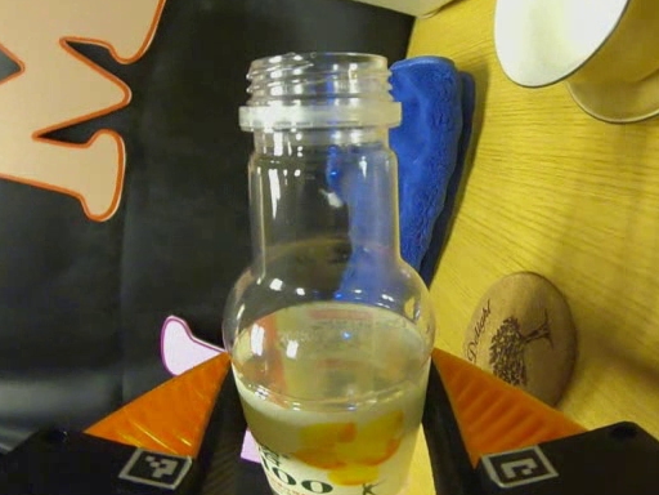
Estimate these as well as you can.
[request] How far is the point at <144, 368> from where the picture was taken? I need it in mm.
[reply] The camera is 539 millimeters from the point at <144, 368>.
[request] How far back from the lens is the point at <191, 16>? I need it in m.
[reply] It's about 0.403 meters away.
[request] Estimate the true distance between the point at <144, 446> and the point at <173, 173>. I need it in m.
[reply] About 0.438 meters, straight-line.
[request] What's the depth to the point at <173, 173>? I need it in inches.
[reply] 18.3 inches, roughly.
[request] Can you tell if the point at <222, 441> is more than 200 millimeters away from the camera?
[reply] no
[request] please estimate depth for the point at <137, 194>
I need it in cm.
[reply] I'd estimate 46.4 centimeters.
